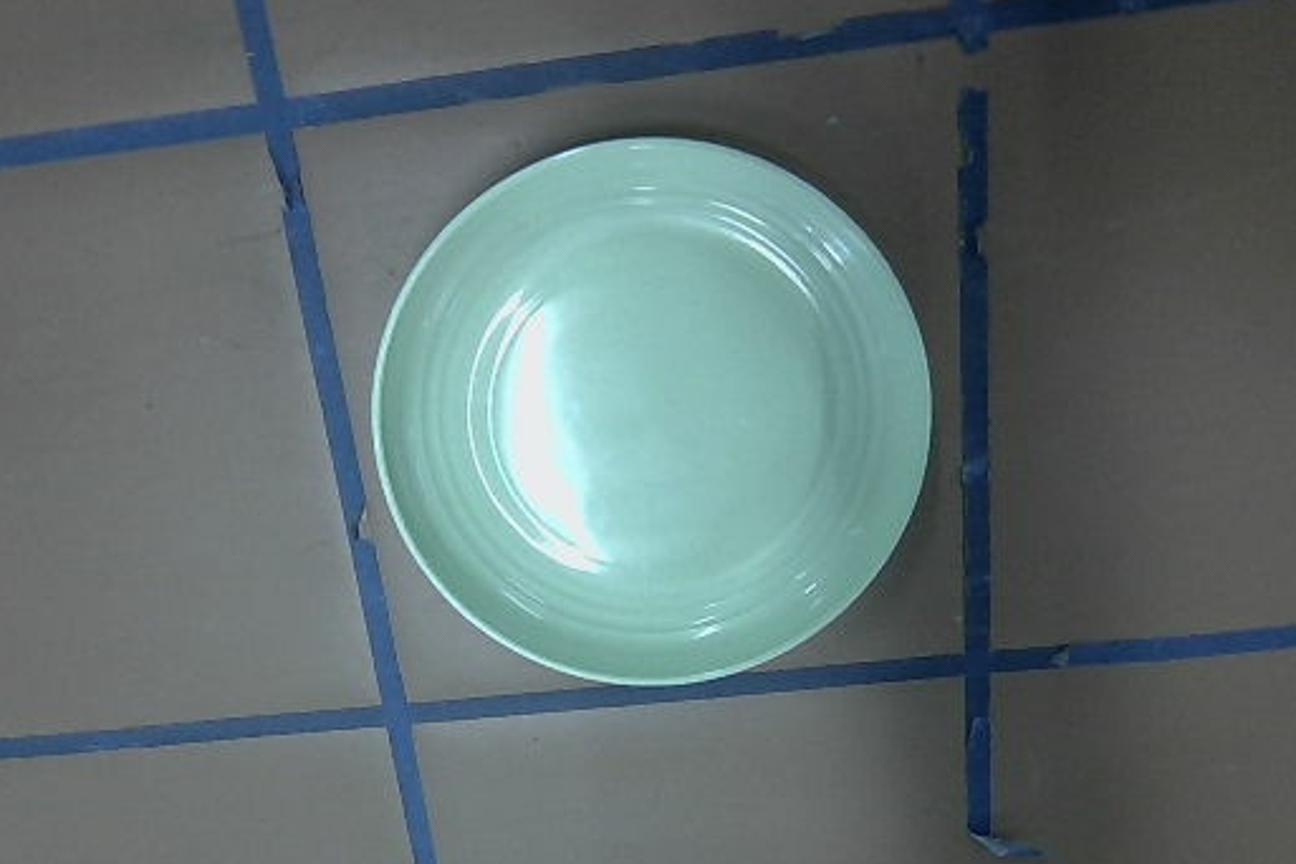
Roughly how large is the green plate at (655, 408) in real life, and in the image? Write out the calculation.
True size ≈ 20.5 cm
Edges: (372, 411), (930, 411)
Size in pixels = 930 - 372 = 558 px
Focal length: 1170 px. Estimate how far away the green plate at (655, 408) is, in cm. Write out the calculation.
Depth = focal length · true size / size in pixels = 1170 · 20.5 / 558 = 43.0 cm
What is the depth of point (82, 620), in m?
0.487
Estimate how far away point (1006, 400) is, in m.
0.434
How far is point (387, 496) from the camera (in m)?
0.443
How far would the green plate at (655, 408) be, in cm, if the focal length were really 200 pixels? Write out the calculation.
Depth = focal length · true size / size in pixels = 200 · 20.5 / 558 = 7.3 cm
